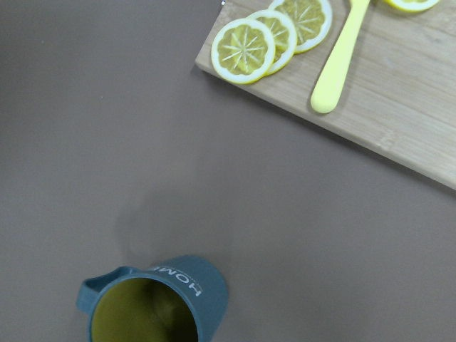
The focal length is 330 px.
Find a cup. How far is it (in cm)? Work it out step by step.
Pixel: (172, 302)
Edges: (78, 298), (227, 298)
Size in the image = 227 - 78 = 149 px
Physical size ≈ 12.1 cm
Depth = focal length × physical size / size in the image = 330 × 12.1 / 149 = 26.8 cm
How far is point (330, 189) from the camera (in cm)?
29.2
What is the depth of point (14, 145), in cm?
36.1
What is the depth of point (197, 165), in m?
0.318
